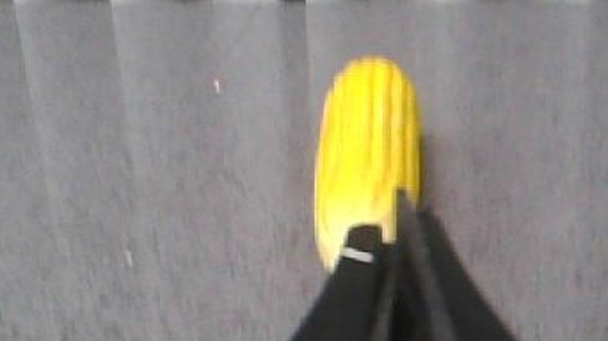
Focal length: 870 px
In this image, is the corn less than 61 cm from the tips of the fingers? (Y/N) Y
